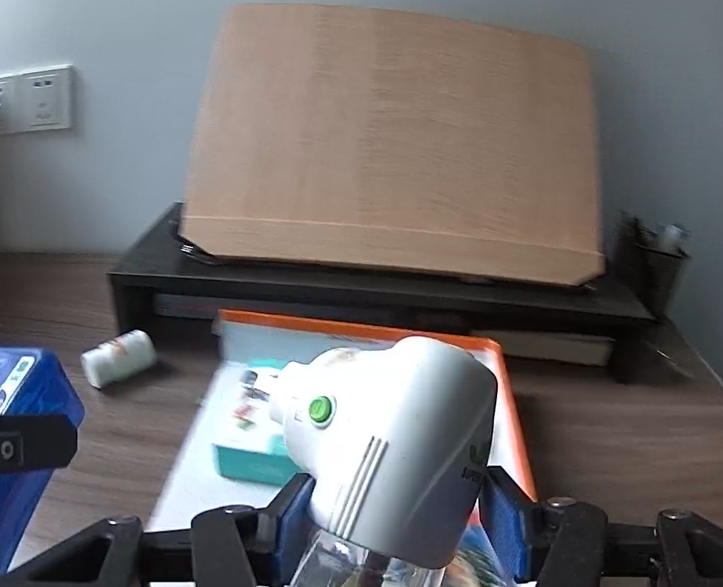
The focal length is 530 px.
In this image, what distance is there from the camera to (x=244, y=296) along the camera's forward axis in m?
0.434

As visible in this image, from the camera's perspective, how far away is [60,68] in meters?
0.537

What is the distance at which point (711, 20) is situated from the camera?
495mm

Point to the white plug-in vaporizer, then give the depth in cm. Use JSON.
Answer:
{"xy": [392, 440], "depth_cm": 11.2}

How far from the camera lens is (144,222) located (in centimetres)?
63.1

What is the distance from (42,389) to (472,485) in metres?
0.141

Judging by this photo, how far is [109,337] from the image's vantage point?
46.9 cm

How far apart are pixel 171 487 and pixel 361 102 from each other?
14.40 inches

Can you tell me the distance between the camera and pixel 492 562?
0.860 ft

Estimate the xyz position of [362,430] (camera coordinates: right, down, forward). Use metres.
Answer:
(0.000, 0.030, 0.116)

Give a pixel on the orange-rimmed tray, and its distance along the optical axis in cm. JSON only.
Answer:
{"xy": [511, 428], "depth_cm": 33.2}

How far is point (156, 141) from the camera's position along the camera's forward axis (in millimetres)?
588

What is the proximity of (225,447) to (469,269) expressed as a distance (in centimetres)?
24.9

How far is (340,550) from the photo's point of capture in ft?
0.359

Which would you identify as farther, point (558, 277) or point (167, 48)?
point (167, 48)

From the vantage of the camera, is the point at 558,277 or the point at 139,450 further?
the point at 558,277

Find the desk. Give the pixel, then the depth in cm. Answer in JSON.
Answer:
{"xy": [642, 447], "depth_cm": 38.6}

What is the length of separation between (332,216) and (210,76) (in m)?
0.191

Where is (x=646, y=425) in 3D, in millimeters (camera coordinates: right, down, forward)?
(252, 112, 413)
